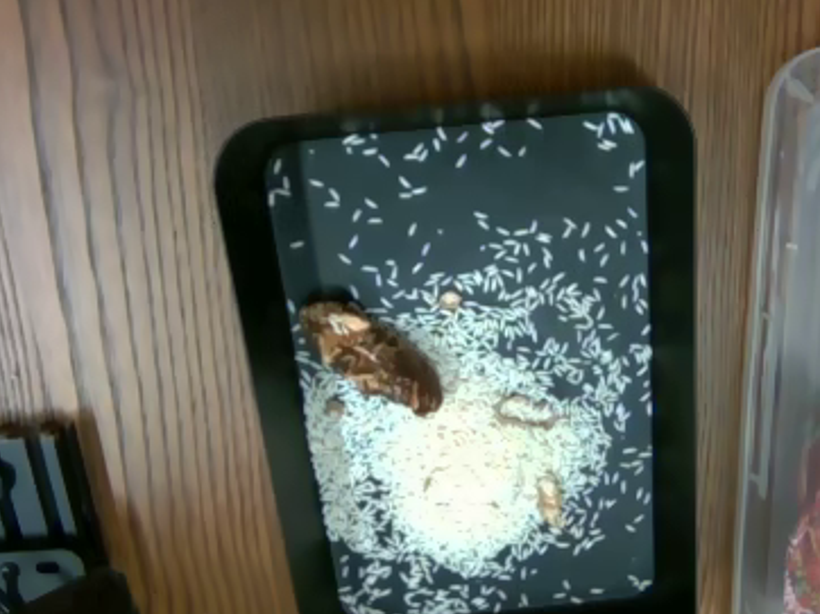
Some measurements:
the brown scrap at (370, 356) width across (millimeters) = 28
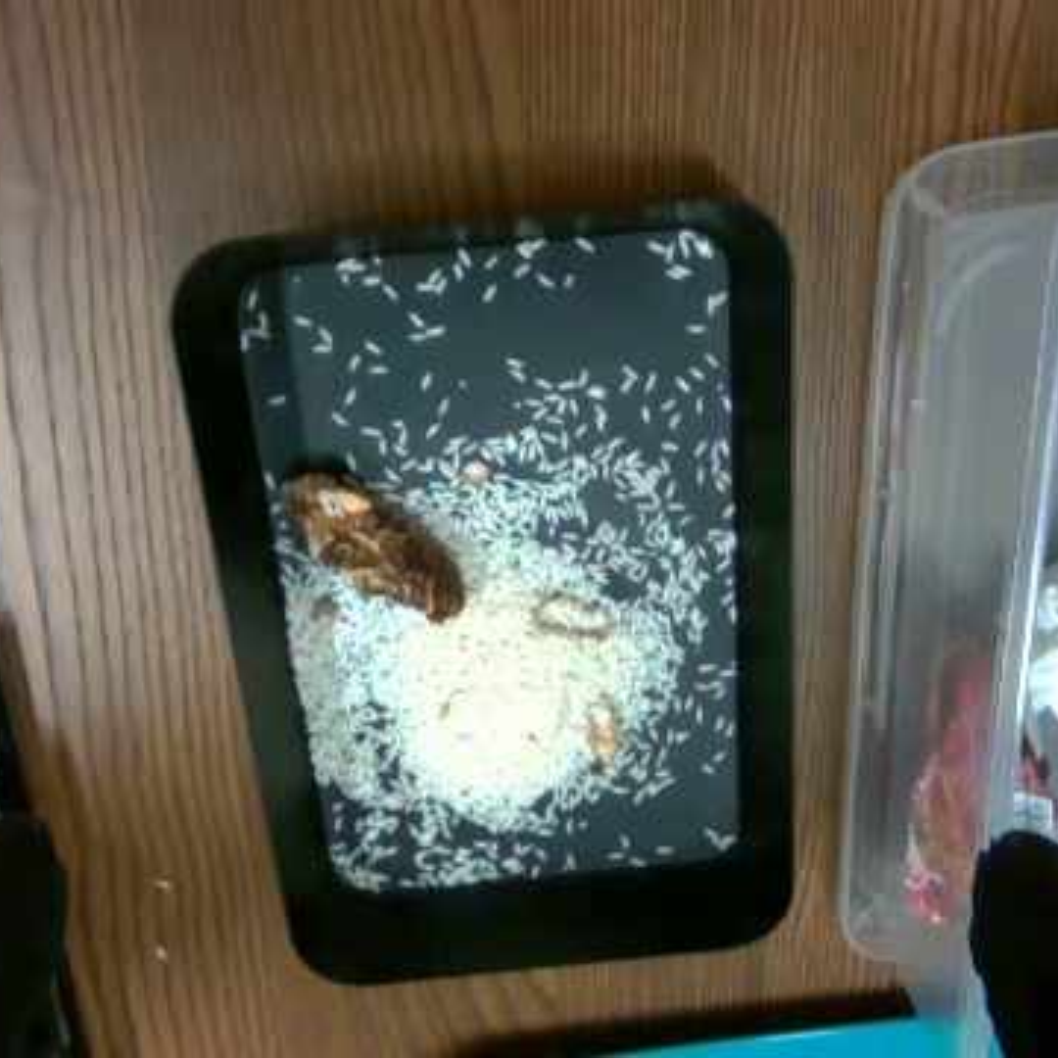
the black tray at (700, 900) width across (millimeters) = 205
